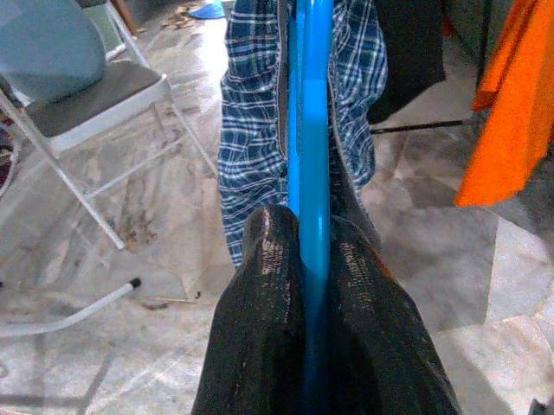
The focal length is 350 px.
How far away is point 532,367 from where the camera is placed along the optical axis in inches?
27.18

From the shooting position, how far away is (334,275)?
0.226 ft

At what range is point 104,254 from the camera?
1108 millimetres

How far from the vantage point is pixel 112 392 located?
811 mm

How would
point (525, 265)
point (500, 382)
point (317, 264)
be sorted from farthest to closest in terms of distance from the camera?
point (525, 265), point (500, 382), point (317, 264)

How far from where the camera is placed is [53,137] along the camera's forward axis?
2.844 feet

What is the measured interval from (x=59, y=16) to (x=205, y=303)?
88.7 centimetres

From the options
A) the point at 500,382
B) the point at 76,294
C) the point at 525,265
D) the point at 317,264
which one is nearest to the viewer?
the point at 317,264

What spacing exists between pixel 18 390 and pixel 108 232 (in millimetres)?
444

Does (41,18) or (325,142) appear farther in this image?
(41,18)

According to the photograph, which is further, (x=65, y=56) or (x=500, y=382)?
(x=65, y=56)

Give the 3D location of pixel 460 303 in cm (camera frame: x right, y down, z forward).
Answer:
(41.7, 22.2, 80.7)

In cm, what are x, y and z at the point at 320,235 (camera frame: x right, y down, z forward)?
(0.8, 0.6, 7.2)

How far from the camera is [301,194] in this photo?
0.077 meters

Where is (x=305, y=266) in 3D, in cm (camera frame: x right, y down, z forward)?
(0.5, 1.2, 7.0)

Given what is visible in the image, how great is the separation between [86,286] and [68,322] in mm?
214

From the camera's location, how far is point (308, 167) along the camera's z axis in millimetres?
79

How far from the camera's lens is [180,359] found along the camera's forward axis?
83.6cm

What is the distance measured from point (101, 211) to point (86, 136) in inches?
16.97

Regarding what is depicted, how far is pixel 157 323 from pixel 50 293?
38.5 cm

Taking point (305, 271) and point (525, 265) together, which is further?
point (525, 265)

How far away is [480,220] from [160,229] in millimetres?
949

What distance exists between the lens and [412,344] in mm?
57
